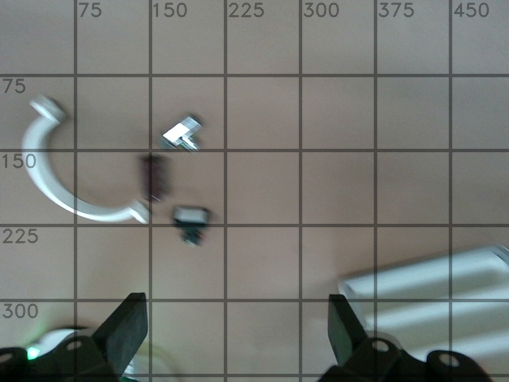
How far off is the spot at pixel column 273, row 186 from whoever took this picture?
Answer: 455 millimeters.
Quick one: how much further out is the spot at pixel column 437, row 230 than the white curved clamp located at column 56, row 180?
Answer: 73 millimeters.
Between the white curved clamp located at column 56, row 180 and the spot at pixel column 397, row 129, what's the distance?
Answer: 483 millimeters.
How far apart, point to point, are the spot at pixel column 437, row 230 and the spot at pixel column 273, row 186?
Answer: 290 millimeters.
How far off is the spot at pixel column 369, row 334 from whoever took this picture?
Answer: 121 millimeters.
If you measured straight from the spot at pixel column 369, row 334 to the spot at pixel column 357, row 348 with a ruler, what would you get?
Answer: 16 millimeters.
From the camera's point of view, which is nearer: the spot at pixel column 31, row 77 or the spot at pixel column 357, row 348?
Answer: The spot at pixel column 357, row 348.
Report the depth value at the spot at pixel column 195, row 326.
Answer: 607 millimeters.
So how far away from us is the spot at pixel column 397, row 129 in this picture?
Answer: 418 millimeters.
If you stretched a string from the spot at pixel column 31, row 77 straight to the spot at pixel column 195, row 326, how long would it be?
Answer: 491 millimeters.
